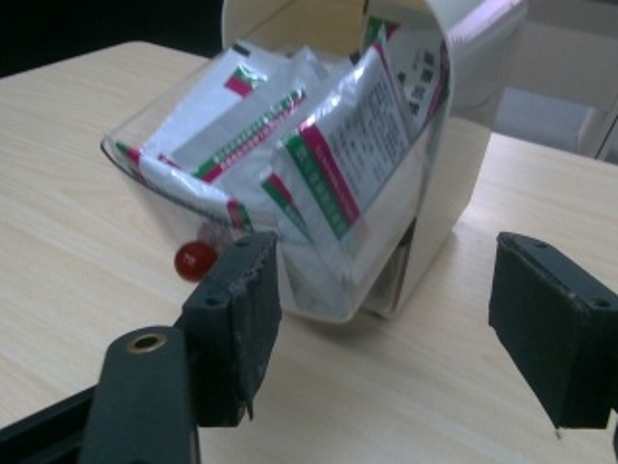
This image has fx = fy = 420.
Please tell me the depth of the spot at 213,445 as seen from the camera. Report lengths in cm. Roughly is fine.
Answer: 23 centimetres
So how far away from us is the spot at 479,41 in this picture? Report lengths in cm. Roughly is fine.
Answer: 19 centimetres
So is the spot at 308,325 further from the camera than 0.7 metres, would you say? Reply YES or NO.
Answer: NO
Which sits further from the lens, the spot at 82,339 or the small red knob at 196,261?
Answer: the spot at 82,339
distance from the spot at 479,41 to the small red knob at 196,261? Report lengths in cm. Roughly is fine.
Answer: 16 centimetres
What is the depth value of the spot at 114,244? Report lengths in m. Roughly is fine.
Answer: 0.35 metres
